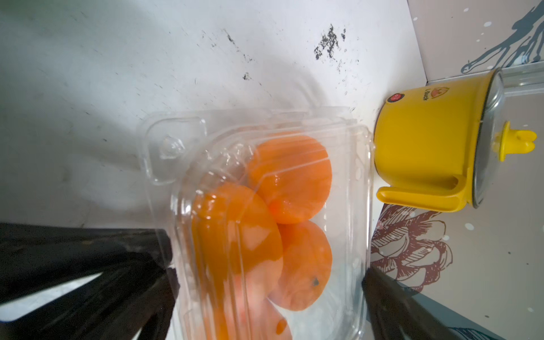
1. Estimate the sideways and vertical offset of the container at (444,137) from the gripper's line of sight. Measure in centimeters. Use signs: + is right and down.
[+21.2, -1.5]
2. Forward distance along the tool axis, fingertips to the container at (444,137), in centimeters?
16.3
